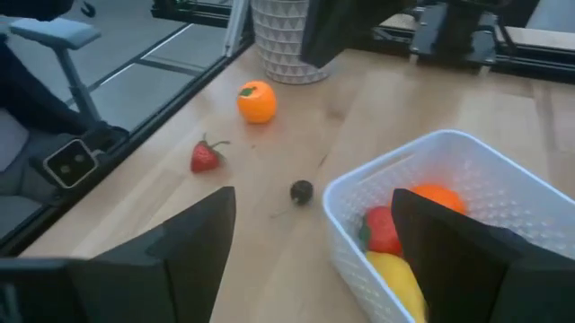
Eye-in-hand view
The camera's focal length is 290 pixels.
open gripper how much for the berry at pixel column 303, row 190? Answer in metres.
0.024 m.
